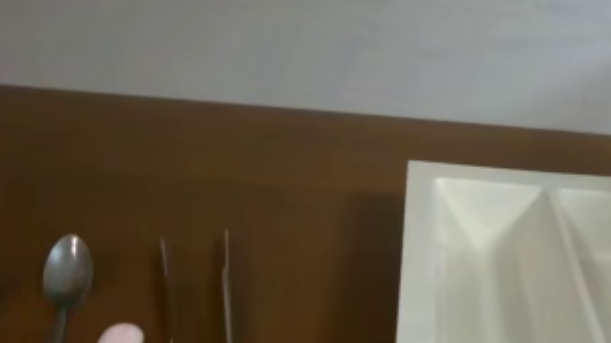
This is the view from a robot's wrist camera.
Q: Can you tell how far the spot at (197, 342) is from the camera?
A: 351mm.
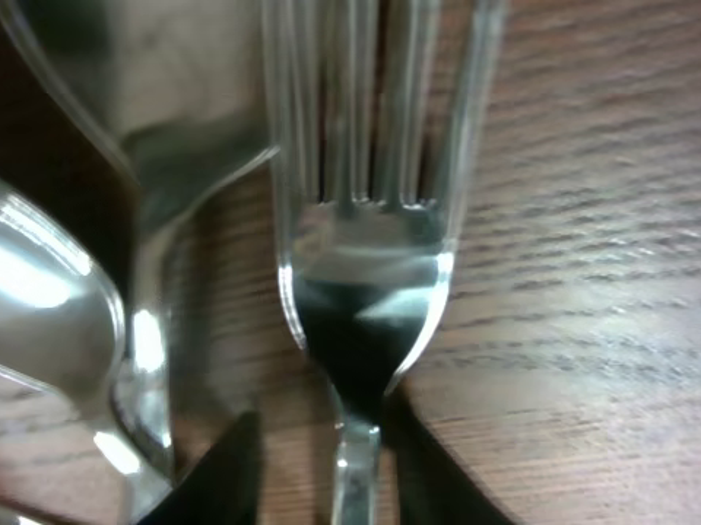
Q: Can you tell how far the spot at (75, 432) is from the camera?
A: 102mm.
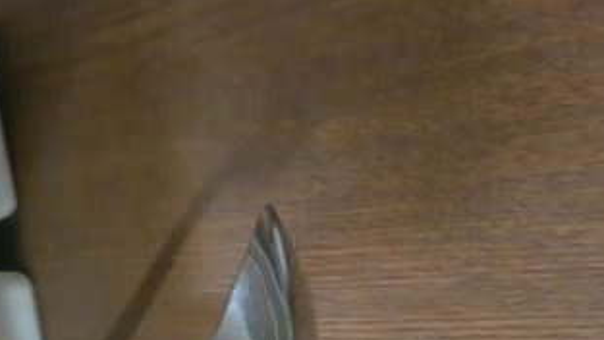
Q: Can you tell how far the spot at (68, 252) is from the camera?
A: 224mm.
